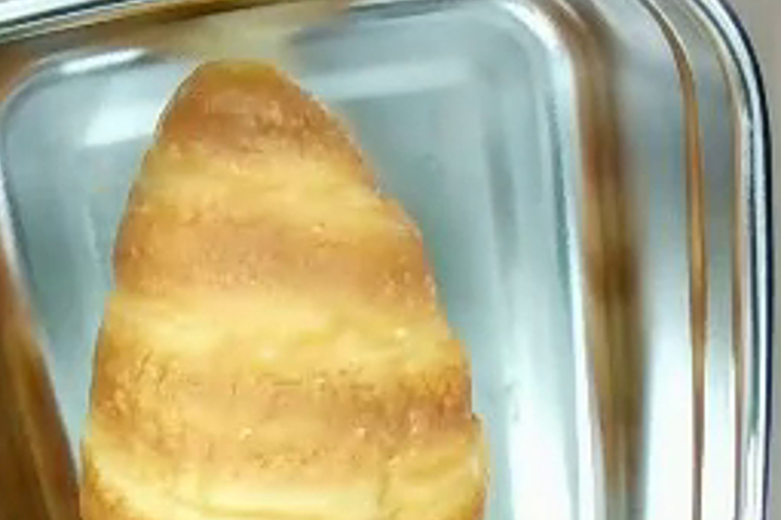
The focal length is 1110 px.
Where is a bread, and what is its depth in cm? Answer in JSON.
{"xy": [283, 438], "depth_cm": 16.0}
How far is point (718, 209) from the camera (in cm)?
15.3
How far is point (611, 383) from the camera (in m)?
0.200
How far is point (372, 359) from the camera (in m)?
0.163
